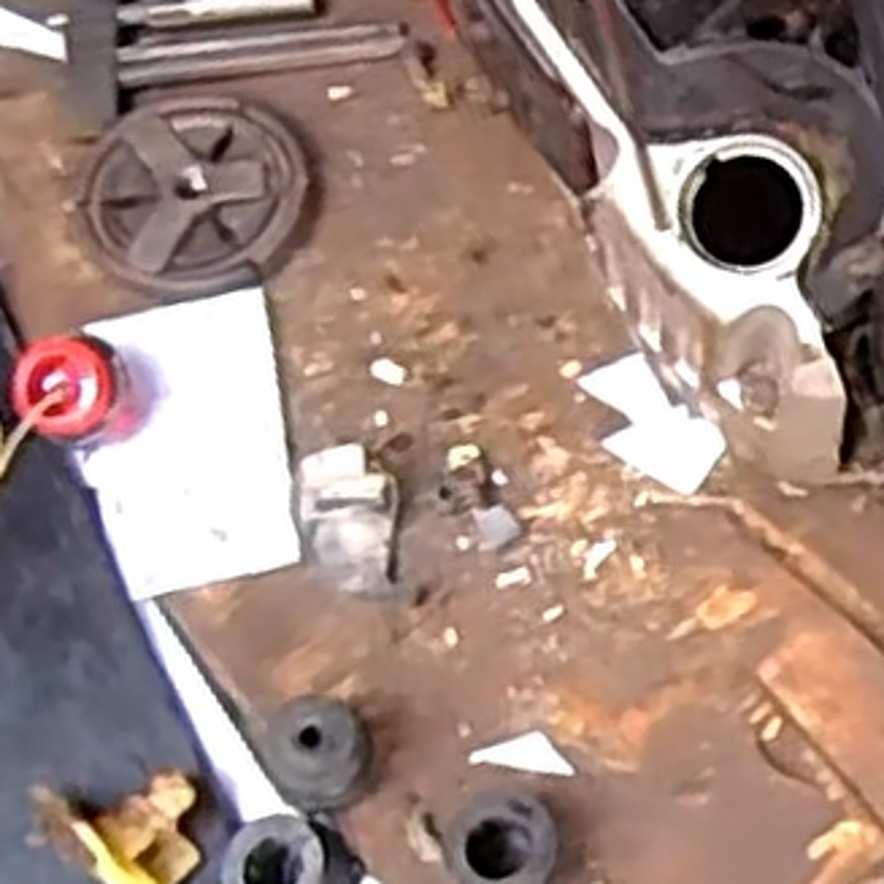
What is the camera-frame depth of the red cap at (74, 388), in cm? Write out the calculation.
Edge pixels: (8, 387), (127, 387)
Real span across the view ≈ 3.1 cm
Apparent span = 127 − 8 = 119 px
Focal length ≈ 1770 px
Distance from the camera = focal length × real span / apparent span = 1770 × 3.1 / 119 = 46.1 cm
